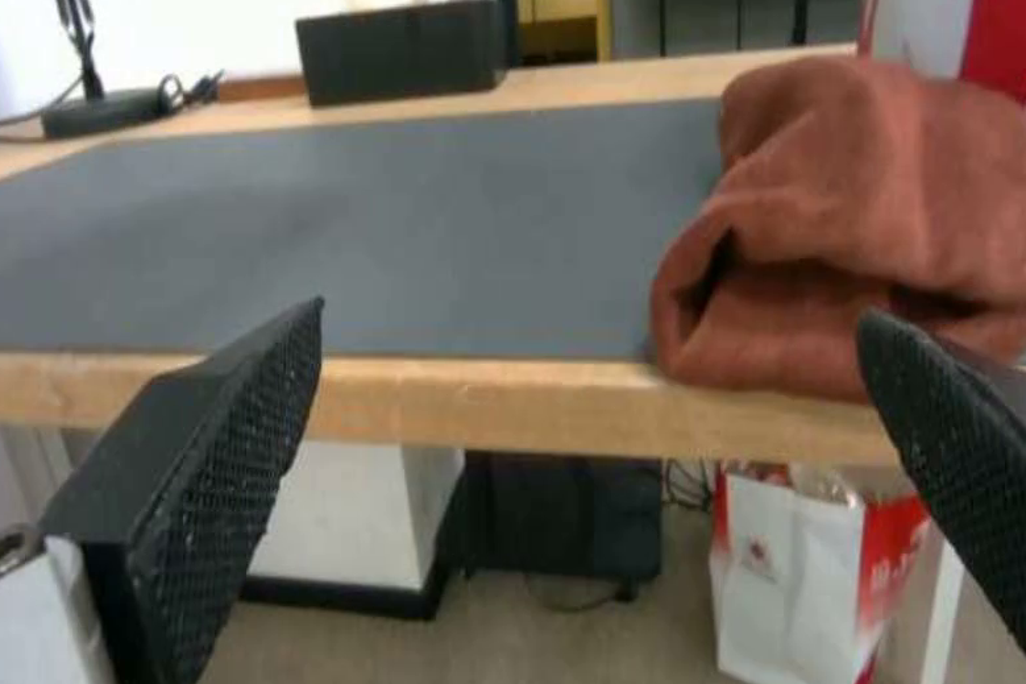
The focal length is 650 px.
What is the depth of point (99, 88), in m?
0.847
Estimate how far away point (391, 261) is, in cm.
30.1
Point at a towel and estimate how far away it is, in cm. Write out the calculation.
Location: (873, 212)
Opposite edges: (856, 402), (890, 64)
Size in the image = sqrt((890 - 856)**2 + (402 - 64)**2) = 340 px
Physical size ~ 10.7 cm
Depth = focal length * physical size / size in the image = 650 * 10.7 / 340 = 20.5 cm
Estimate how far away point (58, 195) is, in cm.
51.4
